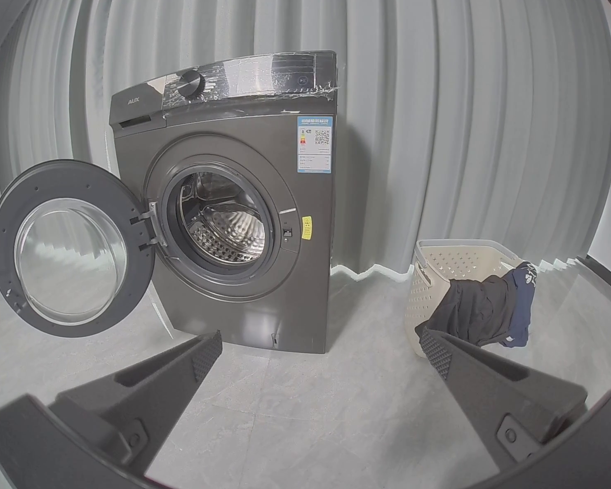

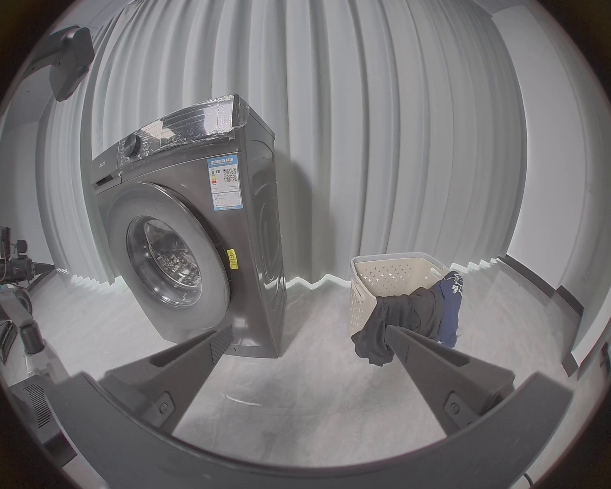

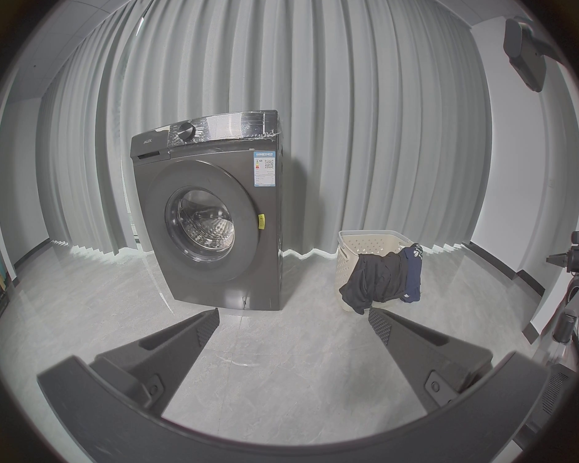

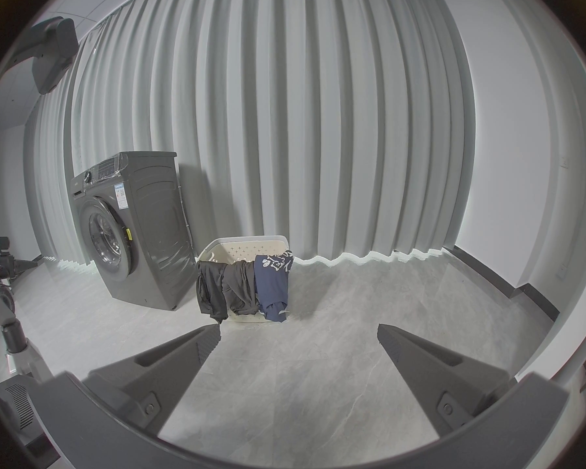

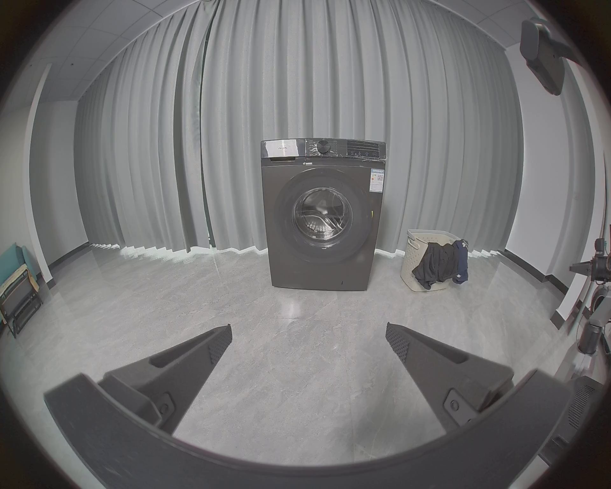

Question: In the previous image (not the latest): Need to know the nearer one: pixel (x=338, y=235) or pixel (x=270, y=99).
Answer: Pixel (x=270, y=99)

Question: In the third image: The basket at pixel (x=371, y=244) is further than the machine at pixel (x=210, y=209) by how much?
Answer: 21.3cm

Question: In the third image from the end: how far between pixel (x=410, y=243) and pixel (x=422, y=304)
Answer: 39.9cm

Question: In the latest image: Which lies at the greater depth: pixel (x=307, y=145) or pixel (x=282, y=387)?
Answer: Pixel (x=307, y=145)

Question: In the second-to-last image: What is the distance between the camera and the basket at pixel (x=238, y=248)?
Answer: 86.0cm

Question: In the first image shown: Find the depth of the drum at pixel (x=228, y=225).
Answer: 82.2cm

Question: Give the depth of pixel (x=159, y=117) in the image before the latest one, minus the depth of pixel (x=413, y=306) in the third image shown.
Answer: 11.6cm

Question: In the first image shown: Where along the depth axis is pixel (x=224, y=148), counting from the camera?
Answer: 41.7cm

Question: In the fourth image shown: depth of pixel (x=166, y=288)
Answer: 76.1cm

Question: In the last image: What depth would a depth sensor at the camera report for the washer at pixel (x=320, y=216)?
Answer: 81.9cm

